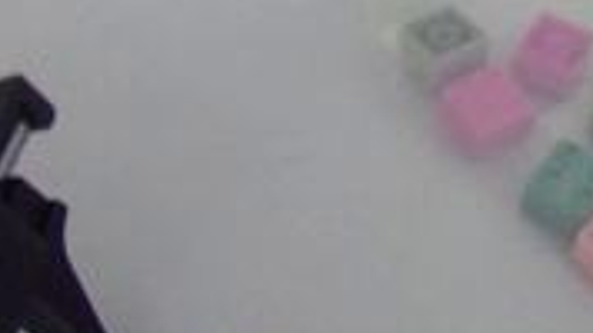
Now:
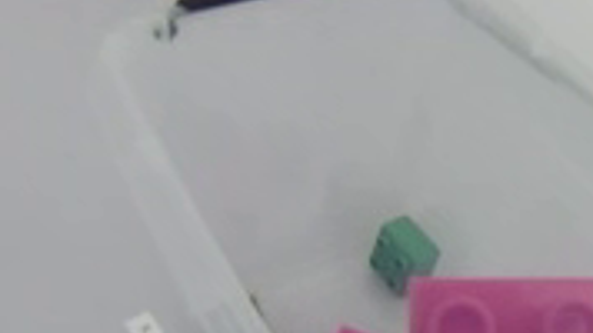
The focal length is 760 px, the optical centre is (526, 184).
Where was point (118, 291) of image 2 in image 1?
[362, 6]
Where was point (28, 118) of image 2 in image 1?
out of view
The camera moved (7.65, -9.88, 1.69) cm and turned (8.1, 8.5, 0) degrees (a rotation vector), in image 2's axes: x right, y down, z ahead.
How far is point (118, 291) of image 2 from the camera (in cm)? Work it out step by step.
In image 1: (362, 6)
Lens distortion: too large to triangulate
Estimated depth: about 36.8 cm
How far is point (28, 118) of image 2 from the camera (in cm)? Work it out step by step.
In image 1: out of view, so can't triangulate
Estimated depth: about 42.8 cm
